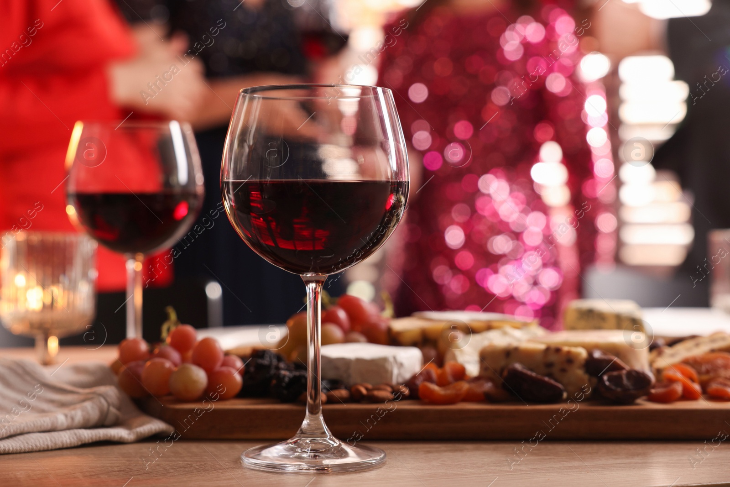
The true length of the glass of red wine seen at 314,216, not its pixel size, is 21.0 centimeters.
Comparing the glass of red wine seen at 314,216 with the blurred wine glass seen at 134,192, the object at greater depth is the blurred wine glass.
A grasp on the glass of red wine seen at 314,216 requires a jaw opening of about 9.5 centimeters.
To fit around the blurred wine glass seen at 134,192, the fingers should spread 10.3 centimeters.
